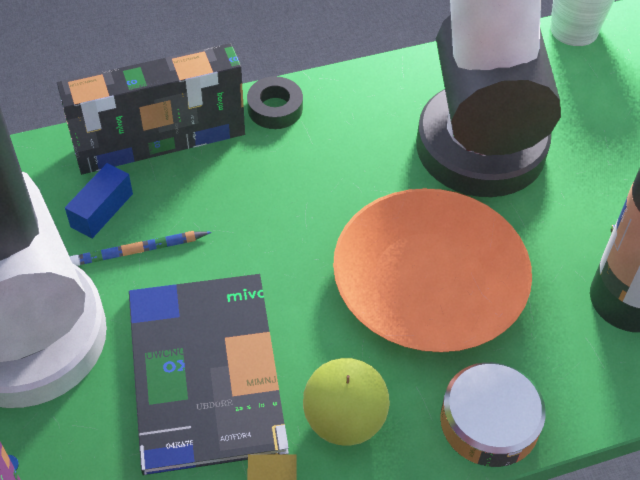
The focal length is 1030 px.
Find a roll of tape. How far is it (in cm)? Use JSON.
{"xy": [275, 114], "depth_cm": 106.8}
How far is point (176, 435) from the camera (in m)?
0.860
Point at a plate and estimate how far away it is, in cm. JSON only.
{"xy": [432, 270], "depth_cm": 97.3}
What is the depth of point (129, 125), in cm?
100.7
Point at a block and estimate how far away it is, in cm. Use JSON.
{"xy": [99, 200], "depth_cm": 98.1}
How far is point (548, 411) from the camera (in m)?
0.892
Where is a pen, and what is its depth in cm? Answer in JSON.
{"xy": [136, 247], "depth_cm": 97.6}
